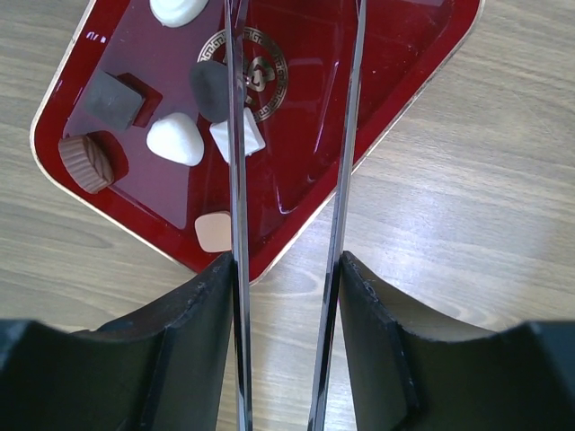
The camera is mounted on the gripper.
the glossy dark red rectangular tray at (x=377, y=81) distance from viewpoint (cm): 20.9
the surface at (x=311, y=113) range from camera (cm): 21.8
farther object (the surface at (x=386, y=53) | the surface at (x=183, y=259)): surface at (x=183, y=259)
the surface at (x=378, y=126) distance from lens (cm): 20.6
the surface at (x=92, y=228) depth value (cm): 25.2
the surface at (x=362, y=248) z-depth (cm): 25.2
the surface at (x=551, y=163) distance from viewpoint (cm): 22.8
